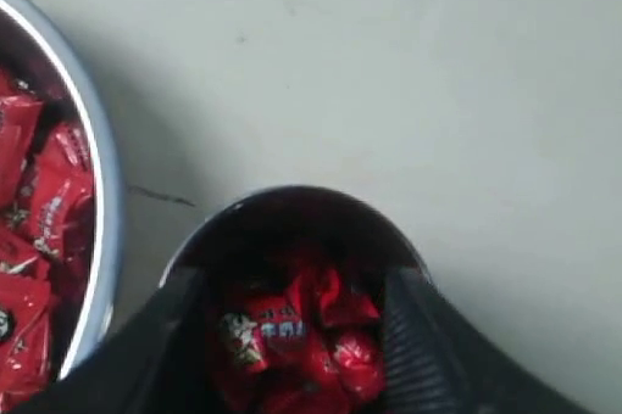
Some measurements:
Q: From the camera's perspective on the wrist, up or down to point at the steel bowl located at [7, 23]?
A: up
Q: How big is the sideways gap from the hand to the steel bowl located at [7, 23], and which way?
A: 4.0 in to the left
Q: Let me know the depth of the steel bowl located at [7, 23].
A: 8.3 in
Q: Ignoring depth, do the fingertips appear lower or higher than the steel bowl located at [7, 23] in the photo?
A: lower
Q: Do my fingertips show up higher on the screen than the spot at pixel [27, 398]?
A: yes
